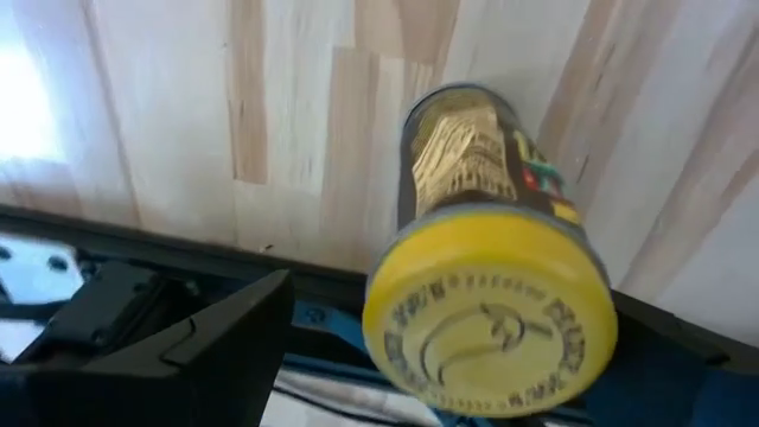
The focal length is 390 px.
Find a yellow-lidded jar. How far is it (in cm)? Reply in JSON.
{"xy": [491, 318], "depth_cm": 6.9}
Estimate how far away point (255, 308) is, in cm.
8.2
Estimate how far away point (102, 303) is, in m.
0.164
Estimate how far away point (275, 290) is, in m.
0.093
